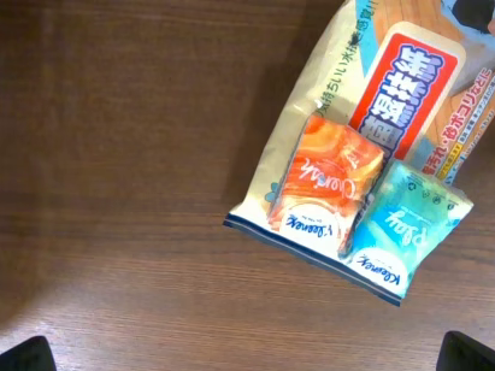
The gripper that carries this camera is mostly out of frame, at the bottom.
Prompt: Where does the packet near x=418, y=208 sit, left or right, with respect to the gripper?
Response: right

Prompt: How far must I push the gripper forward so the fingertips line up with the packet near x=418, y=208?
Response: 13.7 cm

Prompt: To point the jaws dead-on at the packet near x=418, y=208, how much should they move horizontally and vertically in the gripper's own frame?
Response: right by 10.0 cm, then down by 2.4 cm

